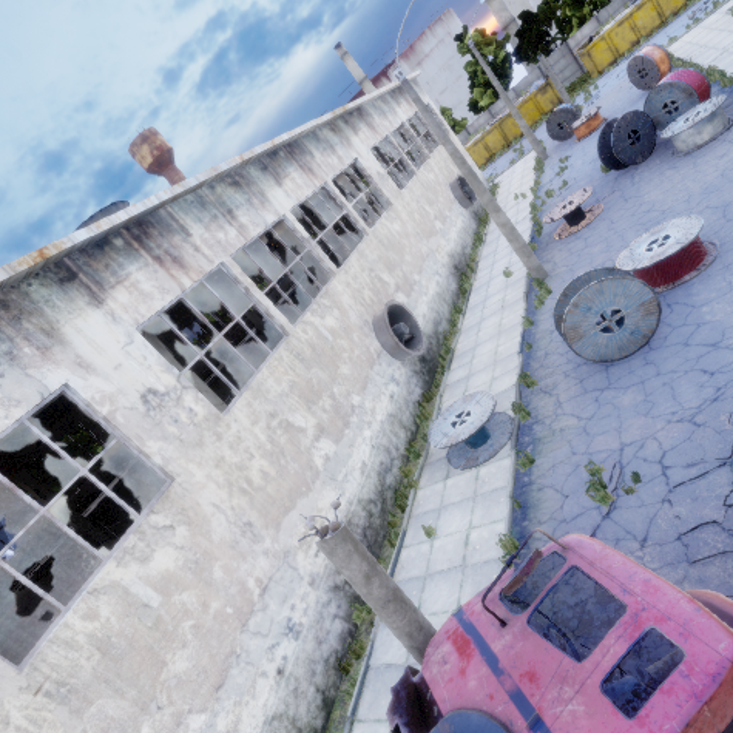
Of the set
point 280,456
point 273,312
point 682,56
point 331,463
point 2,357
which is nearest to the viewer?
point 2,357

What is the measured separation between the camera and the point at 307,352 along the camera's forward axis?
14013mm

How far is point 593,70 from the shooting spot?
46167mm

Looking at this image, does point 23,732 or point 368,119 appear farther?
point 368,119

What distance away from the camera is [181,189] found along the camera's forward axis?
1250 centimetres

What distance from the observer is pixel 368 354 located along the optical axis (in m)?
16.3

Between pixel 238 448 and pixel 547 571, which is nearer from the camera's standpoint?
pixel 547 571

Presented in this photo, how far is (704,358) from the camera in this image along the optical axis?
1051 cm

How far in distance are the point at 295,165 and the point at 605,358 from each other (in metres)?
12.6

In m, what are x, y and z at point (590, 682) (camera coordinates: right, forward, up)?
(1.73, 3.83, -2.48)

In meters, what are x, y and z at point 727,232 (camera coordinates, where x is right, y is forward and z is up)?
(9.25, 13.58, 3.40)

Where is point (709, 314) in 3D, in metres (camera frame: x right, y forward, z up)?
(7.52, 11.51, 1.11)

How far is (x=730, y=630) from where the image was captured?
11.6 ft

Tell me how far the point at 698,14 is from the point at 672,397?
40.2 m

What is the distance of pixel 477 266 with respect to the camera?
87.6ft

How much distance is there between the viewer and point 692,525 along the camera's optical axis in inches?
304

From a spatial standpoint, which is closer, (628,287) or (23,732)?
(23,732)

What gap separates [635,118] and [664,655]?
2146 centimetres

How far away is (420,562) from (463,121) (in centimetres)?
6780

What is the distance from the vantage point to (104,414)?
877cm

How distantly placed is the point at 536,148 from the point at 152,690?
3704cm

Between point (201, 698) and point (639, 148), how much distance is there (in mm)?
24448

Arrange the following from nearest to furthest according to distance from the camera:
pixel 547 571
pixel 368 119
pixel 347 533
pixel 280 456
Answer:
pixel 347 533, pixel 547 571, pixel 280 456, pixel 368 119
